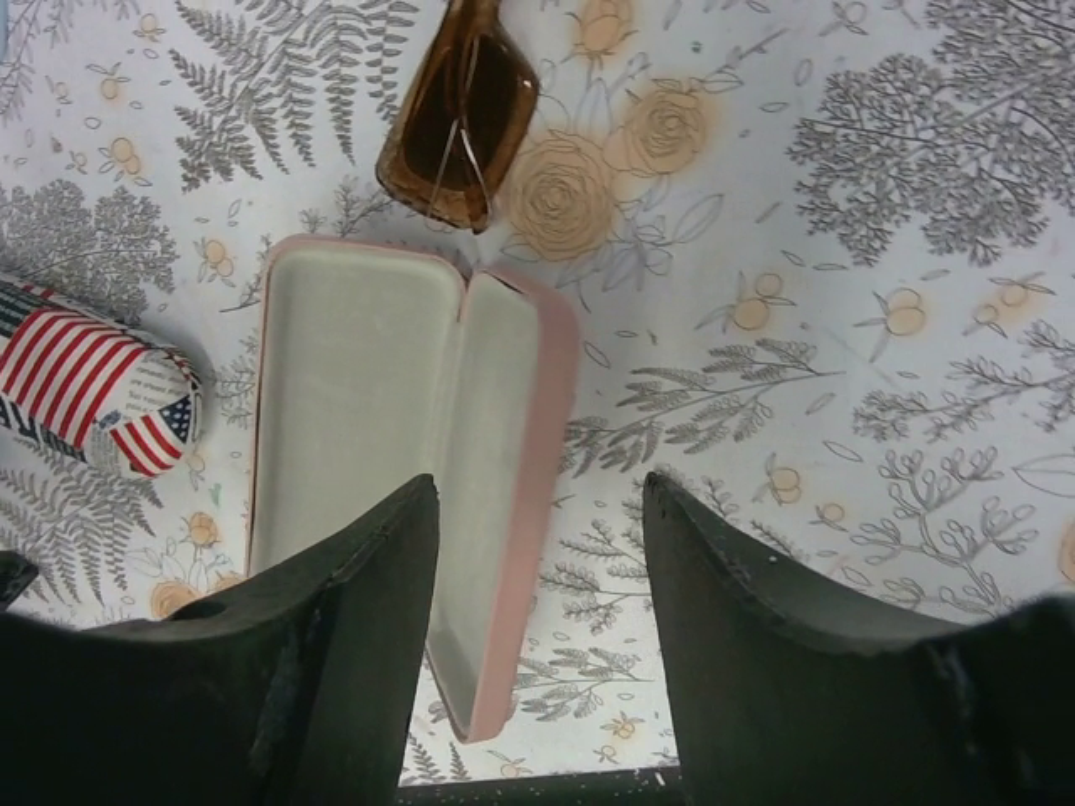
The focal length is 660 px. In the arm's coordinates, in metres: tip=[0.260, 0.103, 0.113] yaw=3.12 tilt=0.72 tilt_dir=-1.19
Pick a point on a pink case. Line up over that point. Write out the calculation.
Pink case: pixel (405, 370)
Spot straight below the gripper: (629, 405)
Error right in the image ≈ -0.089 m
Error up in the image ≈ 0.010 m
Image right, in the arm's axes = (cos(yaw), sin(yaw)) = (cos(3.12), sin(3.12)) = (-1.000, 0.022)
Image up, in the arm's axes = (-sin(yaw), cos(yaw)) = (-0.022, -1.000)
Move = error right × image right + error up × image up = -0.089 × (-1.000, 0.022) + 0.010 × (-0.022, -1.000) = (0.089, -0.012) m
Target = tip + move = (0.260, 0.103) + (0.089, -0.012) = (0.349, 0.091) m
Length of the move = √(0.089² + (-0.012)²) = 0.090 m
Lined up already (within 0.02 m)? 0.090 ≥ 0.02, so no
